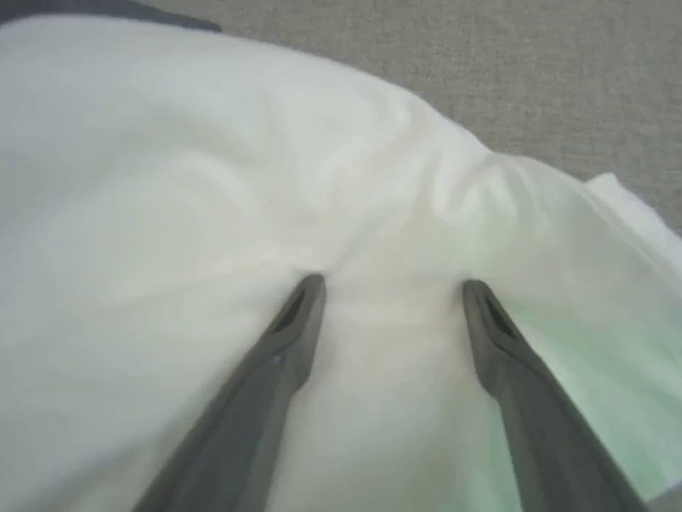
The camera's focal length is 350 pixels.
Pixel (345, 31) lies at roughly 135 millimeters from the camera.
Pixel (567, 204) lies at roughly 98 millimeters from the camera.
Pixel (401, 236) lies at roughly 106 millimeters from the camera.
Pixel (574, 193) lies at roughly 98 millimeters from the camera.
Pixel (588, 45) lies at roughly 119 millimeters from the camera.
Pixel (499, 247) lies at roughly 103 millimeters from the camera.
